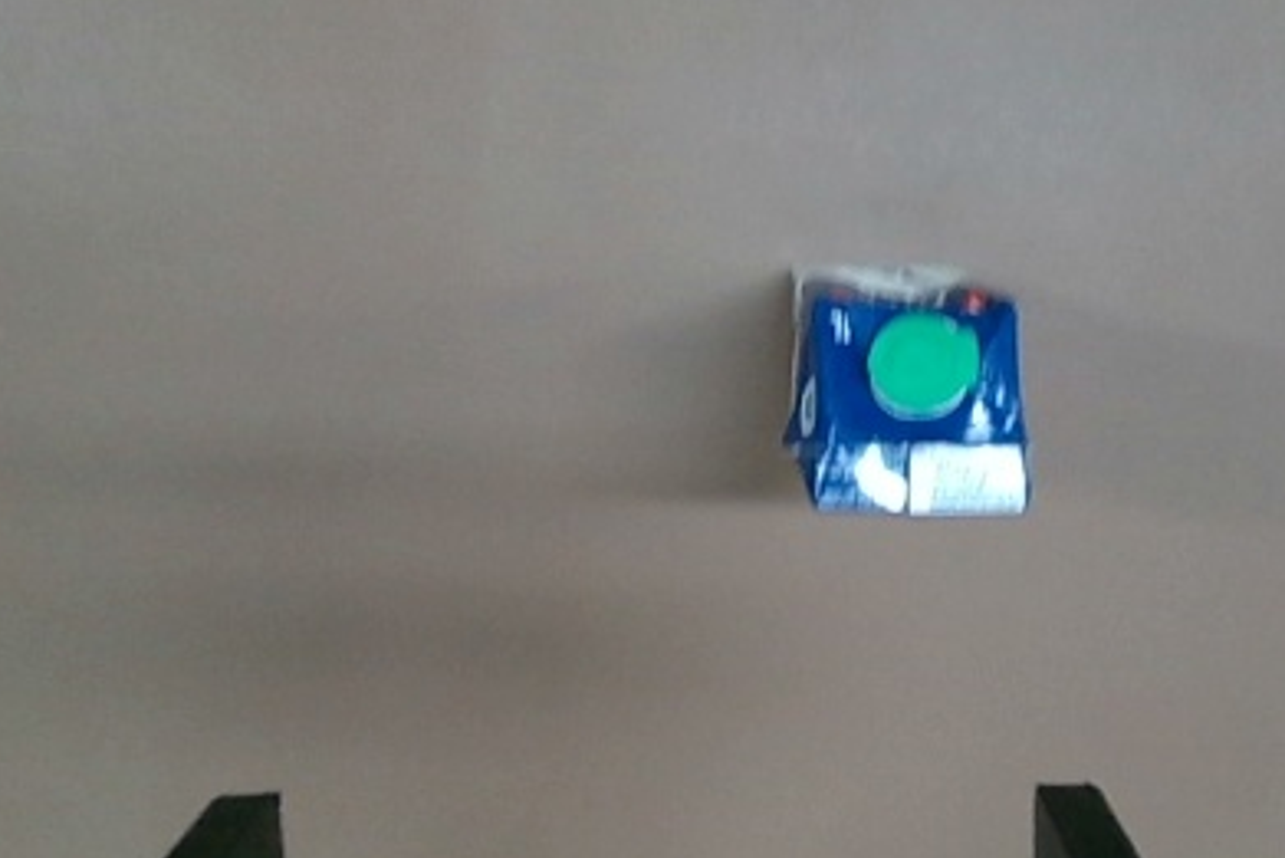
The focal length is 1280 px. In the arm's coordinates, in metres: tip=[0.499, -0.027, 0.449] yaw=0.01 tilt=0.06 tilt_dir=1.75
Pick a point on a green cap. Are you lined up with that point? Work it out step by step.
Green cap: at (921, 359)
Where the gripper would land: (723, 416)
Offset right in the image: about 0.067 m
Offset up in the image: about 0.040 m
Image right, in the arm's axes = (cos(yaw), sin(yaw)) = (cos(0.01), sin(0.01)) = (1.000, 0.010)
Image up, in the arm's axes = (-sin(yaw), cos(yaw)) = (-0.010, 1.000)
Move = offset right * image right + offset up * image up = 0.067 * (1.000, 0.010) + 0.040 * (-0.010, 1.000) = (0.067, 0.041) m
Target = tip + move = (0.499, -0.027) + (0.067, 0.041) = (0.566, 0.014) m
Length of the move = sqrt(0.067^2 + 0.041^2) = 0.079 m
Lined up (within 0.02 m)? 0.079 >= 0.02, so no
